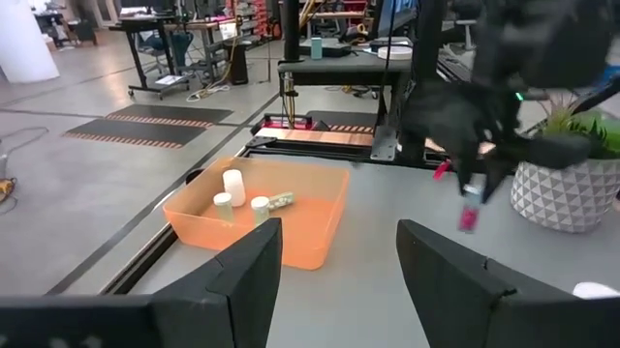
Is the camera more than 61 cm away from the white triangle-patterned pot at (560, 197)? no
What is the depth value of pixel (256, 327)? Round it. about 7 cm
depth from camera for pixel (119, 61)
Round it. about 522 cm
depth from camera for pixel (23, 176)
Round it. about 236 cm
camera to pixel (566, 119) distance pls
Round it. about 45 cm
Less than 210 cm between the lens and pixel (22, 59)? no
